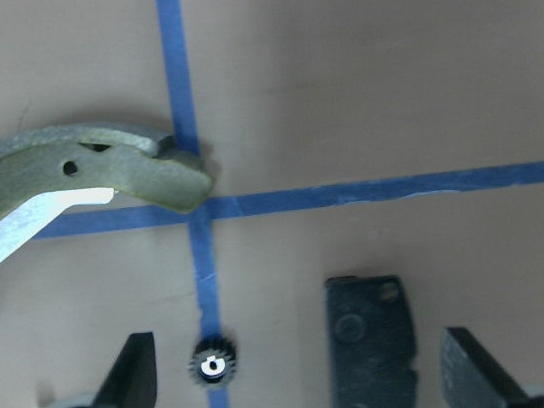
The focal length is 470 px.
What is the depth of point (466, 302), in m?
0.224
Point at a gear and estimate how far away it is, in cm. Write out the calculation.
Position in the image: (213, 363)
Edges: (204, 386), (224, 339)
Apparent size = √((224 − 204)² + (386 − 339)²) = 51 px
Physical size ≈ 2.4 cm
Distance from the camera = focal length × physical size ÷ apparent size = 470 × 2.4 ÷ 51 = 22.1 cm
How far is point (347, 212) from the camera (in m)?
0.215
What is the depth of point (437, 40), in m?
0.203
